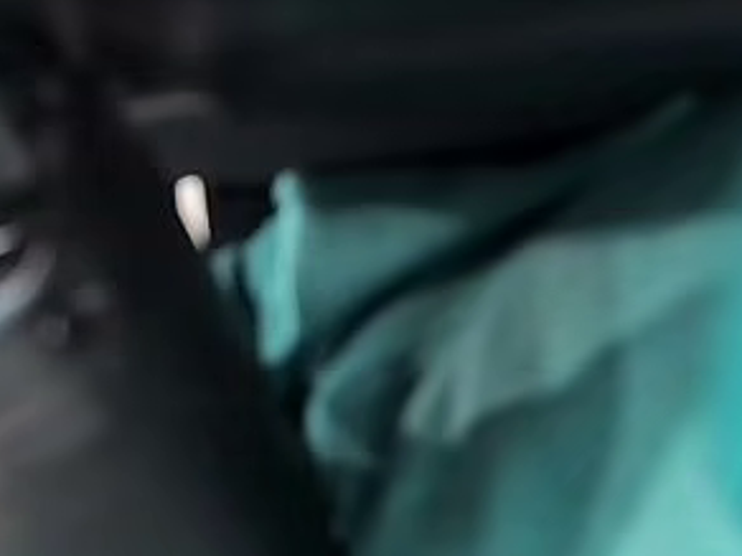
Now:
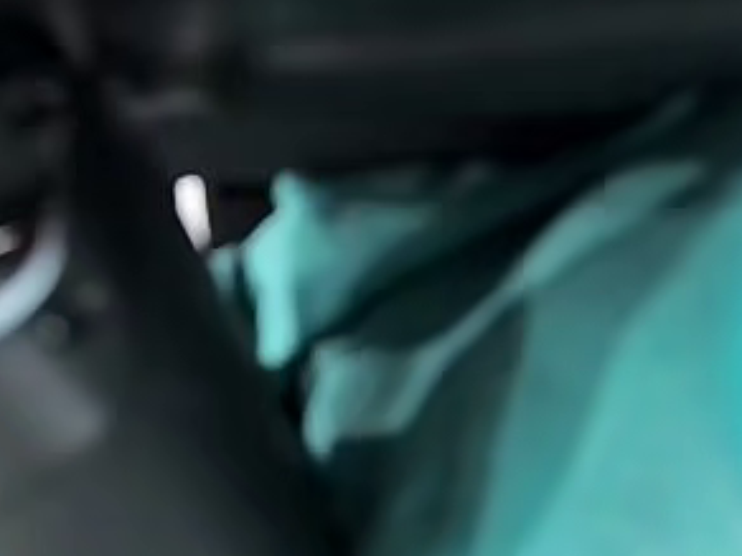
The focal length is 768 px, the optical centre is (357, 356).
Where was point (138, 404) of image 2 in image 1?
on the gripper
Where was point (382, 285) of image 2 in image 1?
moved
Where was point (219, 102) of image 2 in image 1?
on the gripper
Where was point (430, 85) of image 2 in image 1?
on the gripper
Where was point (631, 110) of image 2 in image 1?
on the gripper
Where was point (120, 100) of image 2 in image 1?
on the gripper
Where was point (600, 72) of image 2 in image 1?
on the gripper
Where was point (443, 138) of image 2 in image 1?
on the gripper
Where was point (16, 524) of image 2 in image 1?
on the gripper
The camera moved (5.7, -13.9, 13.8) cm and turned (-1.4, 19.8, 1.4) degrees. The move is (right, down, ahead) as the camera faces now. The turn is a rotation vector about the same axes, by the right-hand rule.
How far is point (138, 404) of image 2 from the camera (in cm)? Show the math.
In image 1: it moves with the camera, so can't triangulate
Depth: about 6.2 cm
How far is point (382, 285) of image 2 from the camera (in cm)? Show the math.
In image 1: it moved, so can't triangulate
Depth: about 9.2 cm
